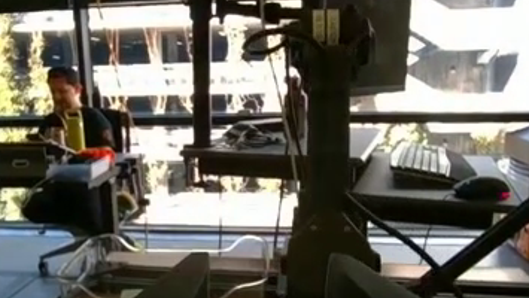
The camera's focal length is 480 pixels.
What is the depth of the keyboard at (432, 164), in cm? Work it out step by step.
Physical size ≈ 21.6 cm
Edge pixels: (391, 164), (470, 164)
Size in pixels = 470 - 391 = 79 px
Depth = focal length × physical size / size in pixels = 480 × 21.6 / 79 = 131.2 cm
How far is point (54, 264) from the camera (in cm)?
312.1
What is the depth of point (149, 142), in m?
3.44
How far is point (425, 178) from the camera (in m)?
1.18
